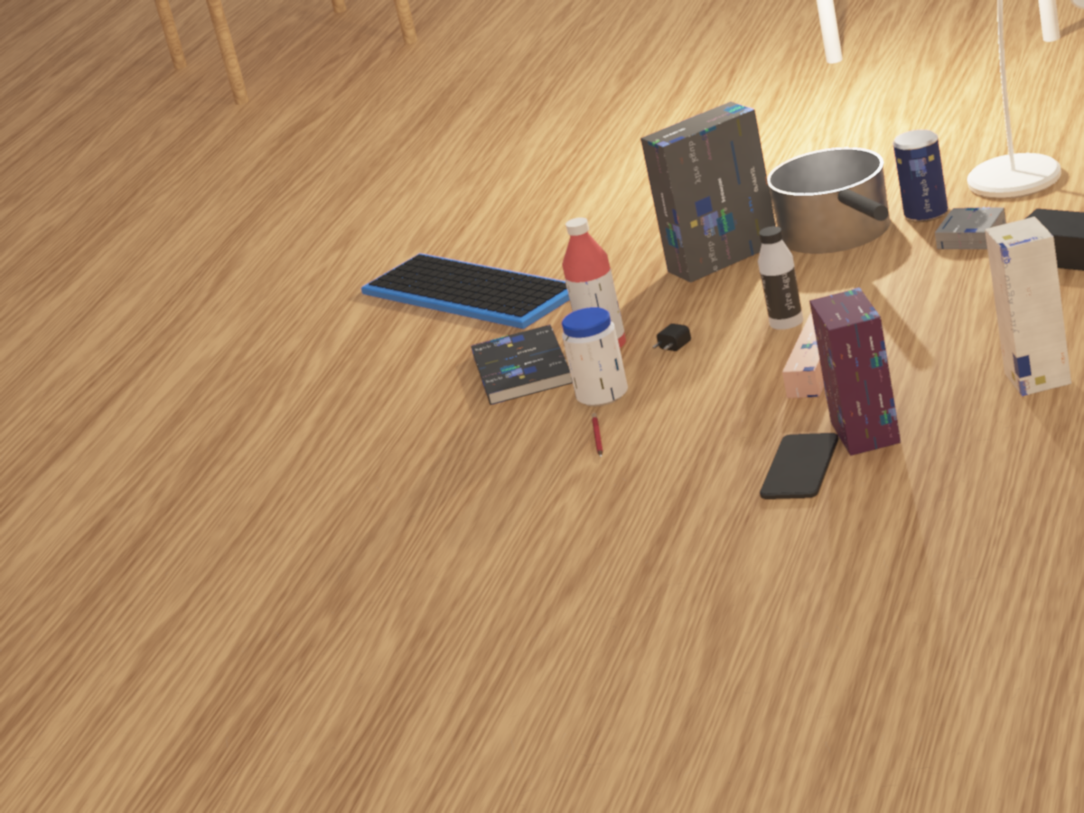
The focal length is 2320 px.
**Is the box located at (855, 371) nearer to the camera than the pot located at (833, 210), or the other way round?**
The box

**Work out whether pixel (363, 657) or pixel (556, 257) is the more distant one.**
Pixel (556, 257)

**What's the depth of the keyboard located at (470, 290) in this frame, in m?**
3.48m

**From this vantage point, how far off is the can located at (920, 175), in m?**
3.36m

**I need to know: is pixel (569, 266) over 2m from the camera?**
Yes

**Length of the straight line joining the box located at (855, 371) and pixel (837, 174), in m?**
0.78m

